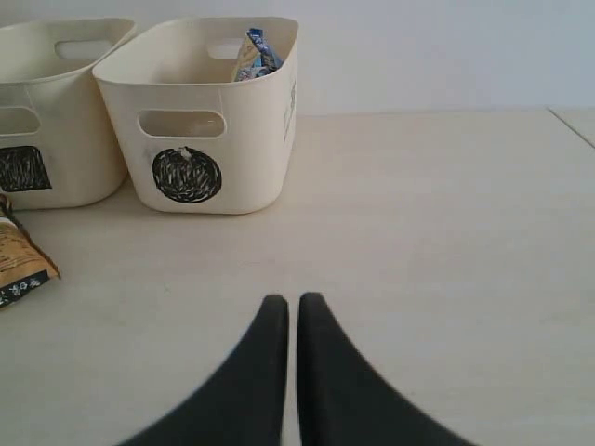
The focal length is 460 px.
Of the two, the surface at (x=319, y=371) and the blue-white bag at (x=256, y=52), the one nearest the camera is the surface at (x=319, y=371).
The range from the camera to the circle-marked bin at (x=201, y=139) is 41.7cm.
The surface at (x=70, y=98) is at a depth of 43.2cm.
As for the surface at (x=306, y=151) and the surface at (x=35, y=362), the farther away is the surface at (x=306, y=151).
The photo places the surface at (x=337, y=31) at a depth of 61.7cm.
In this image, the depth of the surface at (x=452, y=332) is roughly 34.1cm.
